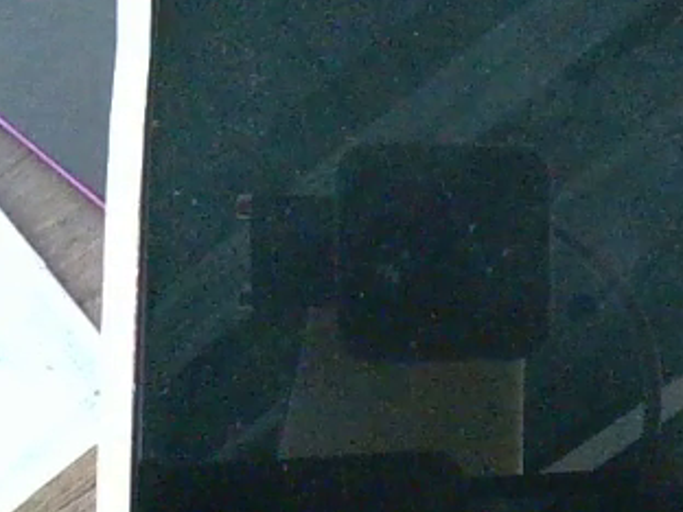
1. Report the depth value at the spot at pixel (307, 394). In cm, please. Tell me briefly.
From the lens, the spot at pixel (307, 394) is about 8.3 centimetres away.
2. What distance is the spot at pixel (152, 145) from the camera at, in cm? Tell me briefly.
The distance between the lens and the spot at pixel (152, 145) is 8.6 centimetres.
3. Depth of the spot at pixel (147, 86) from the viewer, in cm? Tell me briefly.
In this image, the depth of the spot at pixel (147, 86) is roughly 8.6 centimetres.
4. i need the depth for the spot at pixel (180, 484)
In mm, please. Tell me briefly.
In camera coordinates, the spot at pixel (180, 484) has a depth of 83 millimetres.
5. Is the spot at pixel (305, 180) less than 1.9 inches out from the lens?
Nope
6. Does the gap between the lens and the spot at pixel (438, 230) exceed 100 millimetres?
Nope
